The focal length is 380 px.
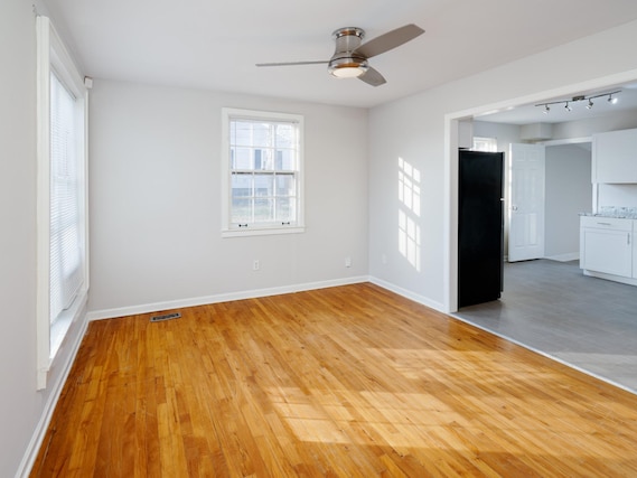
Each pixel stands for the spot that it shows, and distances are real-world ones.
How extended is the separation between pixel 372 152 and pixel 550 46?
9.26 feet

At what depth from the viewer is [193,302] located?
15.7 ft

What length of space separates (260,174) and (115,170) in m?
1.72

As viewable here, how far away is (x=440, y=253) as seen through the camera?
4.55 metres

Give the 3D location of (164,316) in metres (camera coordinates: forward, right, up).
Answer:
(4.39, -1.77, -0.89)

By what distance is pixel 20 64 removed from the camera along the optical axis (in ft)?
6.27

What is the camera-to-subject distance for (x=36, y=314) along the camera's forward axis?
2119 millimetres

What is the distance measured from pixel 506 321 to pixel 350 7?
3458mm

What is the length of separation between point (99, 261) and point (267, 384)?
262 centimetres

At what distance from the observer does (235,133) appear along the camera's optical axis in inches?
195

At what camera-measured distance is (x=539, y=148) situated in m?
7.55

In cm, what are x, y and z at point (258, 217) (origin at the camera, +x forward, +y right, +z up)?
(519, -82, 29)

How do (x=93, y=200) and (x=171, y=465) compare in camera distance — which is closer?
(x=171, y=465)

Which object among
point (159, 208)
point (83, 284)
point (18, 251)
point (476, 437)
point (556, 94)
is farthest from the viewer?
point (159, 208)

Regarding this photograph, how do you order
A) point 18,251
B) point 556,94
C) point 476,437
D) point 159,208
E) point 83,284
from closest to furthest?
1. point 18,251
2. point 476,437
3. point 556,94
4. point 83,284
5. point 159,208

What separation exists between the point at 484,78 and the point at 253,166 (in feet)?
9.50

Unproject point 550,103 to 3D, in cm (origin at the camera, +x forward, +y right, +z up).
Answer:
(554, 336, 196)

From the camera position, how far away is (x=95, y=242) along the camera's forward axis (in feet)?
13.8

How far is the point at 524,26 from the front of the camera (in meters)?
2.86

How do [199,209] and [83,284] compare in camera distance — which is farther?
[199,209]

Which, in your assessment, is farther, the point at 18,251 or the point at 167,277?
the point at 167,277

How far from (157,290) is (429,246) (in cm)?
334

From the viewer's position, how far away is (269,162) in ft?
17.1
